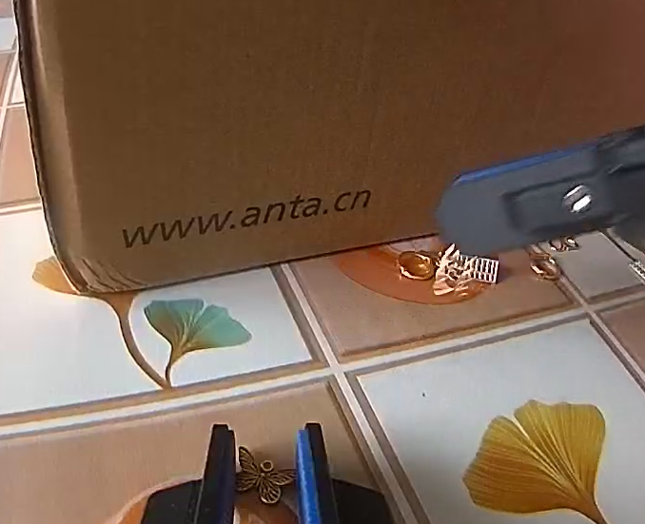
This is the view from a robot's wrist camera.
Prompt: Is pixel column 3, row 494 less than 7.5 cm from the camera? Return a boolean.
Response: False

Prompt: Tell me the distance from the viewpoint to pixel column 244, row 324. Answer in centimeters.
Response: 16.5 cm

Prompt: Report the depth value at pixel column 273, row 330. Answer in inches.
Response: 6.5 in

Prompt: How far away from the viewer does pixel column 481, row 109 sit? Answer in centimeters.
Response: 18.0 cm

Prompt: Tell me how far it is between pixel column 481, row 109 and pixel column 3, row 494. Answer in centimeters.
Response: 17.4 cm

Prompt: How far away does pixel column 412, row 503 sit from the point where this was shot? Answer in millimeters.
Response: 126 mm

